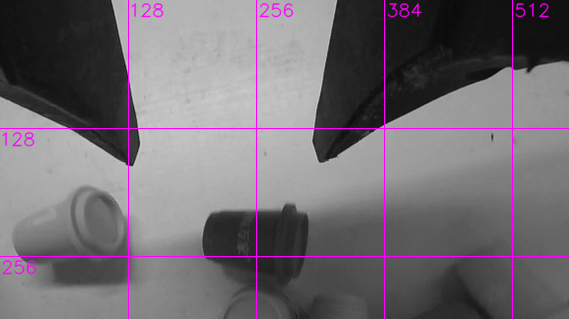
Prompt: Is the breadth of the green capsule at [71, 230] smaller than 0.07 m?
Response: yep

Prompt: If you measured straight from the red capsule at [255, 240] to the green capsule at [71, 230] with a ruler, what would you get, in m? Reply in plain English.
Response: Best guess: 0.08 m.

